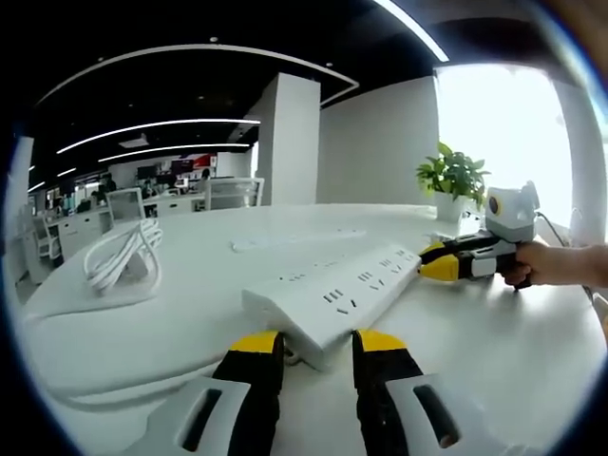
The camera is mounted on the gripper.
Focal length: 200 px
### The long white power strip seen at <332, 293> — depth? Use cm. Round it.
14 cm

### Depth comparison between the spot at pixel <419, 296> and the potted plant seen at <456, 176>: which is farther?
the potted plant seen at <456, 176>

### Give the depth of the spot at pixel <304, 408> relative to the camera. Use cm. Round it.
8 cm

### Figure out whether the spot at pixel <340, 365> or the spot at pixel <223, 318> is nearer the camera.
the spot at pixel <340, 365>

